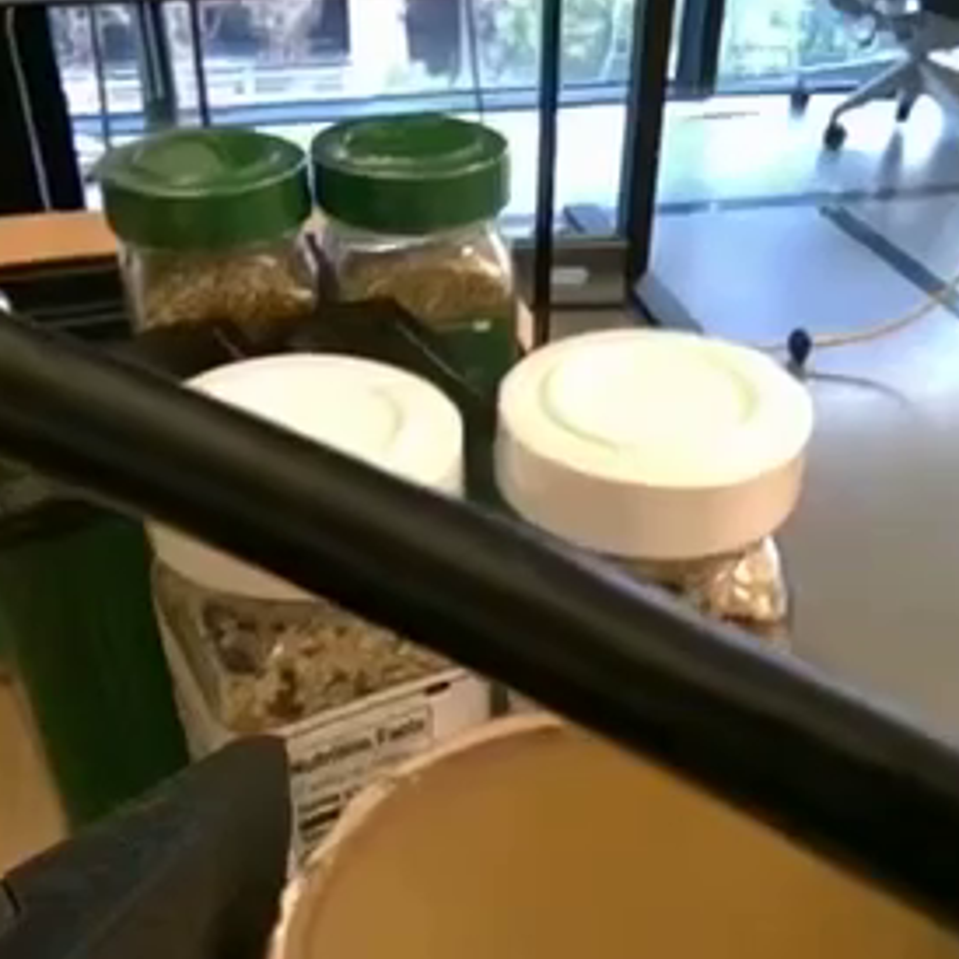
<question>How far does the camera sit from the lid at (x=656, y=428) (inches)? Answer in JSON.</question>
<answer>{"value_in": 6.1}</answer>
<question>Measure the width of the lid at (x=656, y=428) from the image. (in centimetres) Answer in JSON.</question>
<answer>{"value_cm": 4.0}</answer>
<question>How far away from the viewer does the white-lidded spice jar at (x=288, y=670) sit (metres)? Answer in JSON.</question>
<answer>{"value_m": 0.150}</answer>
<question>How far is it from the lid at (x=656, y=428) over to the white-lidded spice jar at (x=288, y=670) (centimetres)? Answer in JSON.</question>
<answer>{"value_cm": 6.0}</answer>
